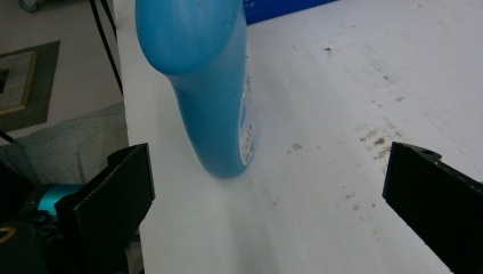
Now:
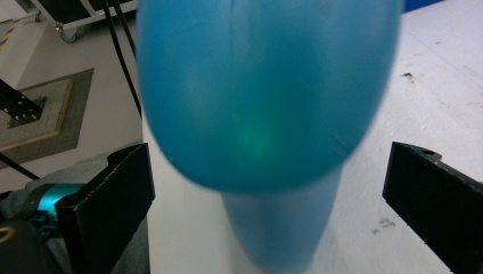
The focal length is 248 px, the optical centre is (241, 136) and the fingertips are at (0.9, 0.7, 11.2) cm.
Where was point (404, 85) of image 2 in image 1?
[324, 56]
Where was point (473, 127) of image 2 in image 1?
[363, 86]
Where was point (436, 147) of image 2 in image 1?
[337, 99]
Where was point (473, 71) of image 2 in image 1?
[371, 48]
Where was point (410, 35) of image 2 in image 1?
[335, 20]
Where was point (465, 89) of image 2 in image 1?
[363, 61]
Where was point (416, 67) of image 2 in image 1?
[334, 44]
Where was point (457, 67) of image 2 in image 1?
[361, 45]
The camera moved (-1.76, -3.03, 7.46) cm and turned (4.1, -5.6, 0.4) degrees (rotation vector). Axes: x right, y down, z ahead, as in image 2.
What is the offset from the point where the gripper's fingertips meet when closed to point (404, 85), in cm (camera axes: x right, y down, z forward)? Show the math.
Same point in image 1: (324, 56)
Lens distortion: small
Corrected for the turn = (324, 56) rotated by (-4.1, 5.6, -0.4) degrees = (349, 72)
Shift in x = 349 − 404 = -55 px
Pixels from centre = 349 − 241 = 108 px
Depth = (focal length × move right − pixels from centre × move ahead) ÷ shift = (248 × (-1.76) − 108 × 7.46) ÷ (-55) = (-436.48 − 805.68) ÷ (-55) = -1242.16 ÷ (-55) = 22.6 cm
Right of the camera ≈ 15.1 cm
Down from the camera ≈ -4.7 cm
From the fingertips = (right, down, depth) − fingertips = (15.1, -4.7, 22.6) − (0.9, 0.7, 11.2) = (14.2, -5.4, 11.4) cm
Would closing now pinch that exact spot? no
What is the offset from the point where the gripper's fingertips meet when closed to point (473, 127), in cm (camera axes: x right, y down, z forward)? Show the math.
Same point in image 1: (363, 86)
Lens distortion: small
Corrected for the turn = (363, 86) rotated by (-4.1, 5.6, -0.4) degrees = (393, 101)
Shift in x = 393 − 473 = -80 px
Pixels from centre = 393 − 241 = 152 px
Depth = (focal length × move right − pixels from centre × move ahead) ÷ shift = (248 × (-1.76) − 152 × 7.46) ÷ (-80) = (-436.48 − 1133.92) ÷ (-80) = -1570.4 ÷ (-80) = 19.6 cm
Right of the camera ≈ 18.5 cm
Down from the camera ≈ -0.7 cm
From the fingertips = (right, down, depth) − fingertips = (18.5, -0.7, 19.6) − (0.9, 0.7, 11.2) = (17.6, -1.4, 8.4) cm
Would closing now pinch that exact spot? no
